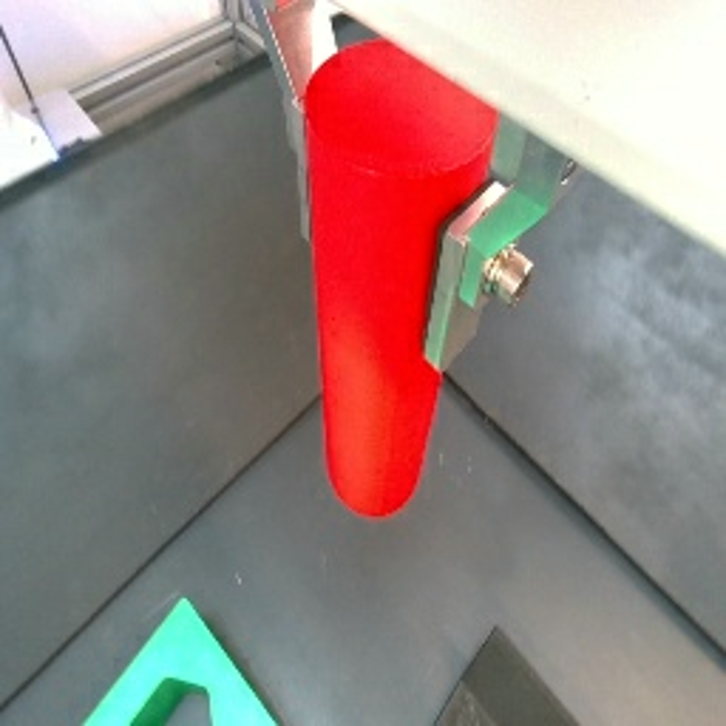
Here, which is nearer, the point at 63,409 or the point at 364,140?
the point at 364,140

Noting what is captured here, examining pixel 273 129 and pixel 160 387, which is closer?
pixel 160 387

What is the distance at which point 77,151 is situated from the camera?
0.307 metres

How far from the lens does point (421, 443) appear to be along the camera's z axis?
0.206 metres

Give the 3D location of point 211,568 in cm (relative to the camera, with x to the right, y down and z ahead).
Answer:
(-11.2, 11.9, 34.6)

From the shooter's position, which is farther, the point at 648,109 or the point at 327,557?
the point at 327,557

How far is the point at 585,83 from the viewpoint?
0.064 metres

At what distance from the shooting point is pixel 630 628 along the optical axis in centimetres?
33.3

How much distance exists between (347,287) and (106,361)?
25.2cm

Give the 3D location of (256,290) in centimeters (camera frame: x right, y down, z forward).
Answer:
(-8.2, -4.8, 37.5)

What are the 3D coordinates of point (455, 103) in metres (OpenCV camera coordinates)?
(0.028, -0.056, 0.125)

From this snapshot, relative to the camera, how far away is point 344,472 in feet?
0.706

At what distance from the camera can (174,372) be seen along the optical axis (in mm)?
343

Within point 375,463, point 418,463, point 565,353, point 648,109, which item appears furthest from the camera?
point 565,353

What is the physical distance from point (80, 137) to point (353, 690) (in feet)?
1.972

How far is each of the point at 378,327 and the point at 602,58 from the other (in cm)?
8.9

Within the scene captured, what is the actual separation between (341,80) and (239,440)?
0.938 ft

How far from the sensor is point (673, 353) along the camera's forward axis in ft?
1.099

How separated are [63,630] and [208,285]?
21.4 cm

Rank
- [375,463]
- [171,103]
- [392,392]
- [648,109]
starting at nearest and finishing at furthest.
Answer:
[648,109] < [392,392] < [375,463] < [171,103]

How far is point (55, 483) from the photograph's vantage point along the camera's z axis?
0.305m

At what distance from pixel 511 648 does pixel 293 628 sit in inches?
6.06

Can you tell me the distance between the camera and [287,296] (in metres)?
0.391
